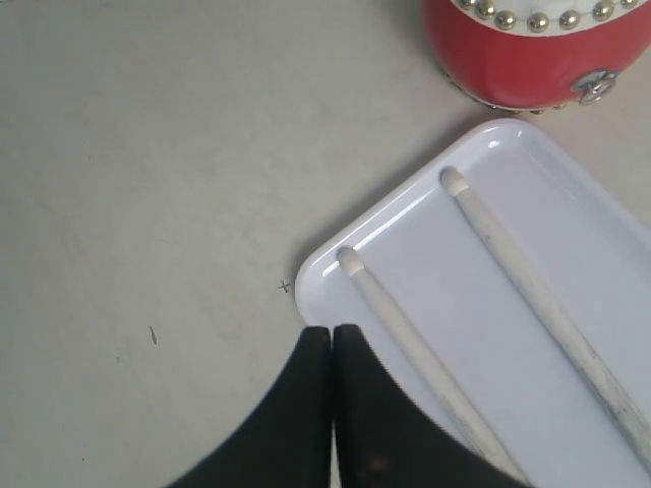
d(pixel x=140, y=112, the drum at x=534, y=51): 0.311 m
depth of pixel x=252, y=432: 0.075 m
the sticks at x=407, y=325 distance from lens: 0.323 m
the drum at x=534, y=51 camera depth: 0.255 m
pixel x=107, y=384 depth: 0.376 m
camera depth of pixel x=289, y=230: 0.364 m
